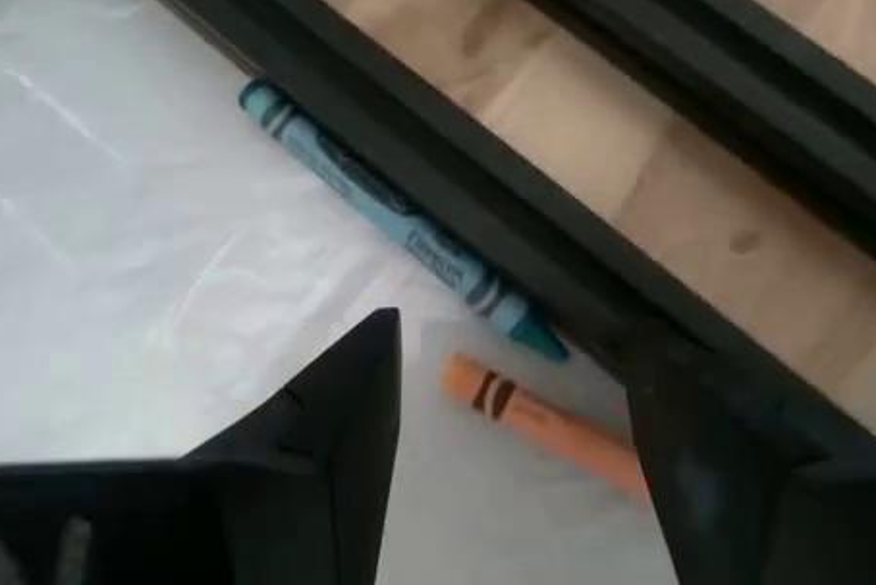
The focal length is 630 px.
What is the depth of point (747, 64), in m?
0.13
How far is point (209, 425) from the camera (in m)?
0.14
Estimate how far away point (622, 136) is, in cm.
14.5
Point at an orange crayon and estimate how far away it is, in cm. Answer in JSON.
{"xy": [539, 421], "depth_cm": 13.1}
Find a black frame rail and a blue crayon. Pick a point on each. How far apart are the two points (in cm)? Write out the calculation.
Black frame rail: pixel (410, 80), depth ≈ 13.5 cm
Blue crayon: pixel (396, 224), depth ≈ 14.0 cm
Difference across the image ≈ 3.1 cm
Depth difference = 14.0 − 13.5 = 0.5 cm
Straight-line distance = √(difference across the image² + depth difference²) = √(3.1² + 0.5²) = 3.1 cm
